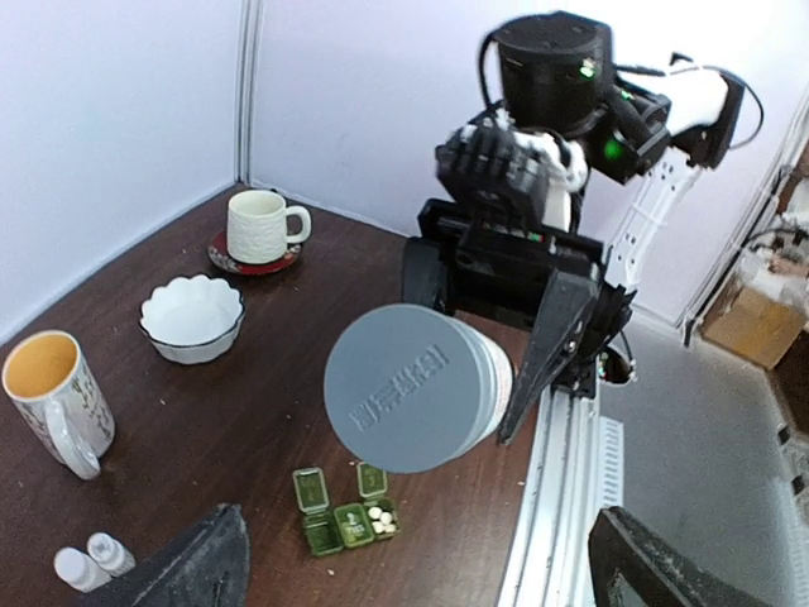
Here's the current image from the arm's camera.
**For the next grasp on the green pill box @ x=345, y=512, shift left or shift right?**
Left.

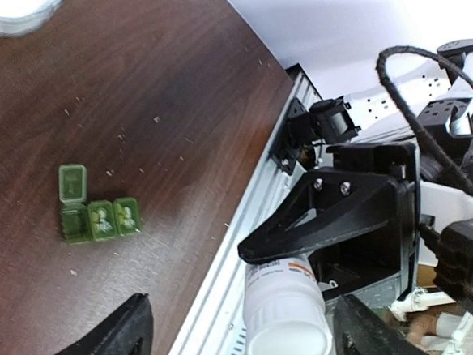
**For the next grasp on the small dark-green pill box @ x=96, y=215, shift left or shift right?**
Left.

